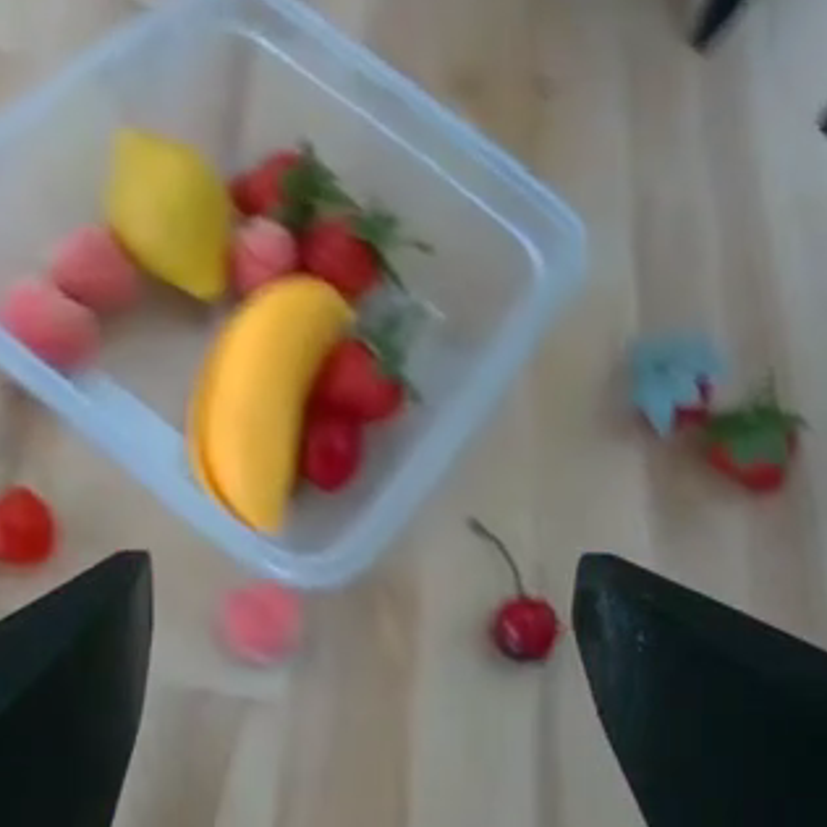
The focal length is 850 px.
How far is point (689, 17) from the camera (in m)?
0.443
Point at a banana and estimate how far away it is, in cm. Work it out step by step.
Position in the image: (278, 336)
Edge pixels: (202, 375), (301, 408)
Apparent span = sqrt((301 - 202)^2 + (408 - 375)^2) = 104 px
True span ≈ 3.5 cm
Distance from the camera = focal length * true span / apparent span = 850 * 3.5 / 104 = 28.6 cm
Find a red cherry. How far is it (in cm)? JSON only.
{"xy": [524, 618], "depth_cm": 28.4}
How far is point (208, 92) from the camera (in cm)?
36.0
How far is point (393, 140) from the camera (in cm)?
37.3
